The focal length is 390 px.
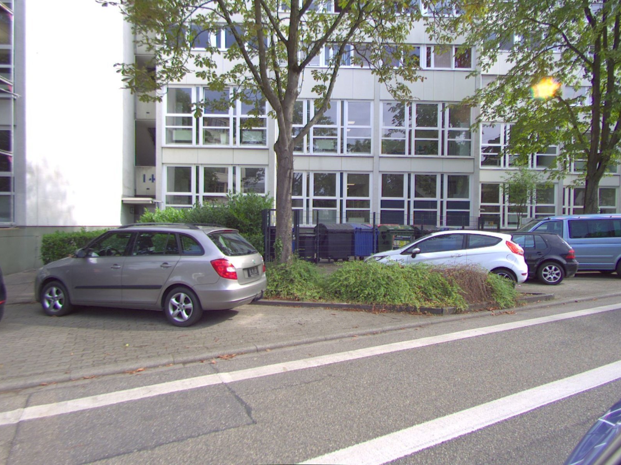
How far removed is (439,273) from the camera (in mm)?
7454

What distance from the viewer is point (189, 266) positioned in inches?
222

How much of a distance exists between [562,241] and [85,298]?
37.6ft

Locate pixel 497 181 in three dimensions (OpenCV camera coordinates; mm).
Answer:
(13003, -3404, 27141)

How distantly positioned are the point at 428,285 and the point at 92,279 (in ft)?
19.2

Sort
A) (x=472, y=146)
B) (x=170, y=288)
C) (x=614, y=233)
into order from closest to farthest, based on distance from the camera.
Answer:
(x=170, y=288) → (x=614, y=233) → (x=472, y=146)

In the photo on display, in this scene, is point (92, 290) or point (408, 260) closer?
point (92, 290)

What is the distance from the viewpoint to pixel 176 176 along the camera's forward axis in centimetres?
2062

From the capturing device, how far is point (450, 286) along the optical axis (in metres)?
7.28

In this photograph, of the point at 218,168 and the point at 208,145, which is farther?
the point at 218,168

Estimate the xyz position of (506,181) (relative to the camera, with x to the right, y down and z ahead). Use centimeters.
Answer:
(1358, -338, 2706)

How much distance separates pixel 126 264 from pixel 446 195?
718 inches

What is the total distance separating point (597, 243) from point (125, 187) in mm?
18918

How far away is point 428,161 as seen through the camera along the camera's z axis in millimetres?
20693

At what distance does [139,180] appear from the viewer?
19.2 m

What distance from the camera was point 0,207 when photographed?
11650 millimetres

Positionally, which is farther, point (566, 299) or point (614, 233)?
point (614, 233)

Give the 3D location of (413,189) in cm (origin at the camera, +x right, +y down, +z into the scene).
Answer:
(552, -222, 2082)

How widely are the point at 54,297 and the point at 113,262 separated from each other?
4.58ft

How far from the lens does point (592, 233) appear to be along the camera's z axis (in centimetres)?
1222

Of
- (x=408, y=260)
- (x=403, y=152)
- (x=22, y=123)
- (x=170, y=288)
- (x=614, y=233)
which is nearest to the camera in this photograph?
(x=170, y=288)

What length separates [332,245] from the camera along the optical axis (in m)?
14.1

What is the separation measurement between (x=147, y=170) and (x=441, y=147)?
1536 centimetres
